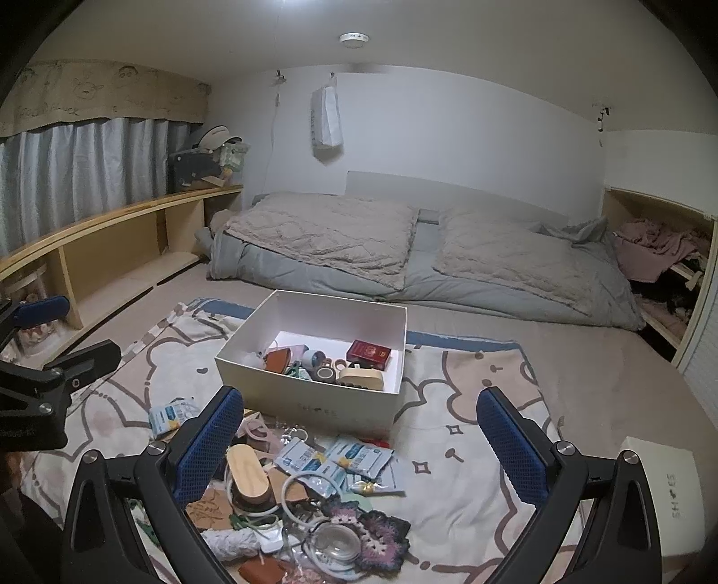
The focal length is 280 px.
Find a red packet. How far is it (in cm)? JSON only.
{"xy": [369, 352], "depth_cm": 59.6}
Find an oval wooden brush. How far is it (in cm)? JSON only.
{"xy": [246, 472], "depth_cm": 29.4}
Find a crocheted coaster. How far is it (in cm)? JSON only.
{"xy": [379, 530], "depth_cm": 26.2}
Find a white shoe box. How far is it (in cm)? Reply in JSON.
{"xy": [314, 401], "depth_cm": 40.7}
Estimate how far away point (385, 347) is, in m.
0.615
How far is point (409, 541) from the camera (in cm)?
25.9
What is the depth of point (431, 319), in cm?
84.6
